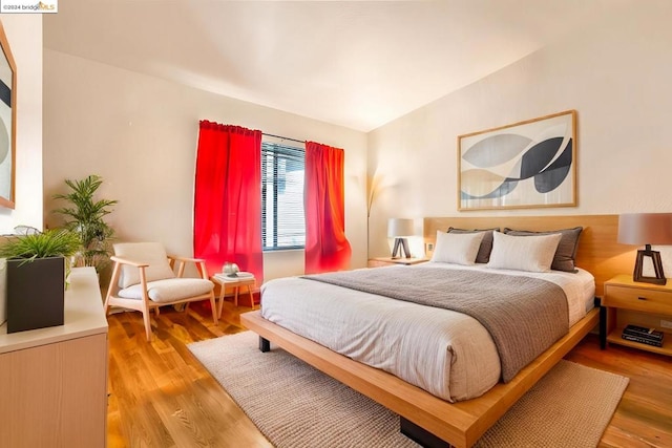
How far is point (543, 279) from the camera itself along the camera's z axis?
2.29 meters

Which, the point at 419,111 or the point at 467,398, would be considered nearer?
the point at 467,398

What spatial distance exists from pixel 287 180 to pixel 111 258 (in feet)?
7.46

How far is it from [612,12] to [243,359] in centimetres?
430

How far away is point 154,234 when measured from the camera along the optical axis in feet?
11.0

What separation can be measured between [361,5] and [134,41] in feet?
6.67

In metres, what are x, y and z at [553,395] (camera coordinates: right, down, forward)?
(1.26, 0.99, 1.78)

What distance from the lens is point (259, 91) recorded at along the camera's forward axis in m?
3.73

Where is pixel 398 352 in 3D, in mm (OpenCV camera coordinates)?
(295, 605, 1453)

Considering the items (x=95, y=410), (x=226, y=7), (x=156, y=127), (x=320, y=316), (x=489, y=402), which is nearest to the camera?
(x=95, y=410)

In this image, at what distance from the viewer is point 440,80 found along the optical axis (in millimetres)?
3643

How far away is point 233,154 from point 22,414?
3258 mm

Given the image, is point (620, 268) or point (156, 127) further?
point (156, 127)

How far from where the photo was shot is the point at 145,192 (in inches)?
130

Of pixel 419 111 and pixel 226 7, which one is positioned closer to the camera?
pixel 226 7

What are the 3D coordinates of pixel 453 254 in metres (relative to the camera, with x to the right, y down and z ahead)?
(1.27, 0.33, 3.35)

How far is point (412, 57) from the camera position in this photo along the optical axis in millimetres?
3164

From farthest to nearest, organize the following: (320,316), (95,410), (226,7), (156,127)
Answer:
(156,127)
(226,7)
(320,316)
(95,410)

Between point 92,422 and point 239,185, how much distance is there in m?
3.12

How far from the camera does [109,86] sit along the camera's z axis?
122 inches

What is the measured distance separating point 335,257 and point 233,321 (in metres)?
1.97

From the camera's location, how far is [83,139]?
2973 mm

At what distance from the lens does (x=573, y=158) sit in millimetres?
2982
